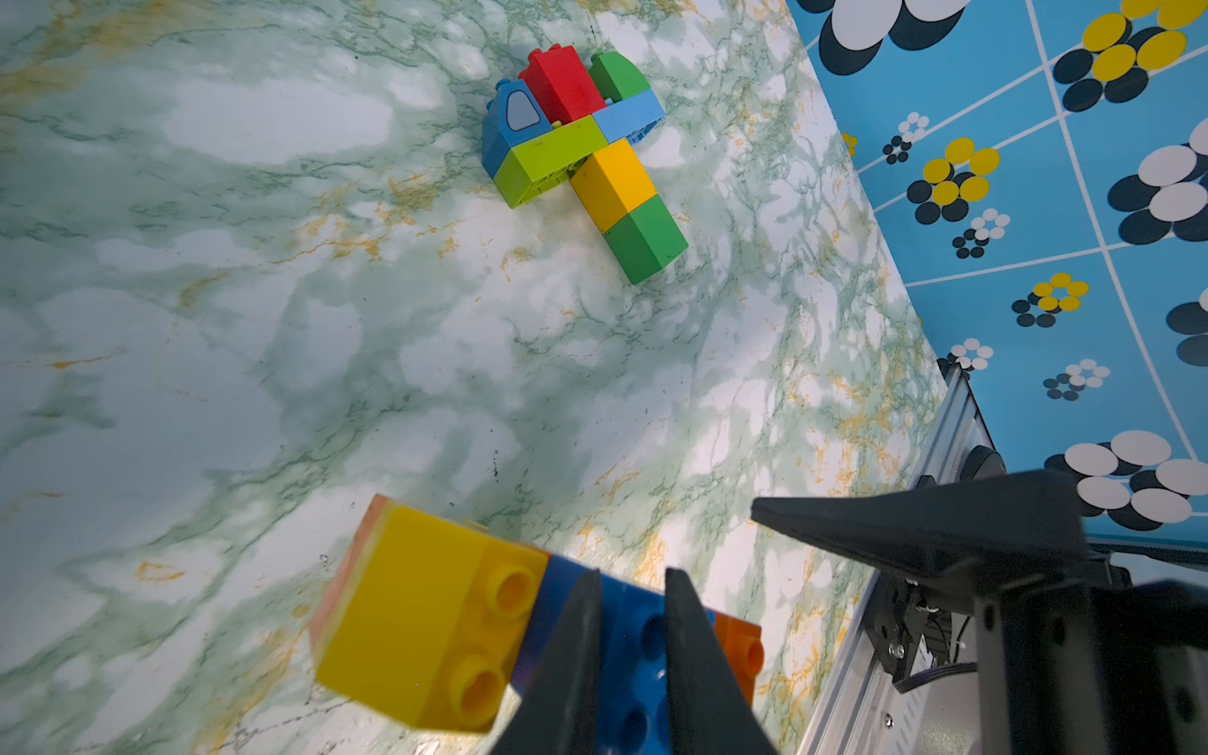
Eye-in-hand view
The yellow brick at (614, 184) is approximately 43 millimeters in width.
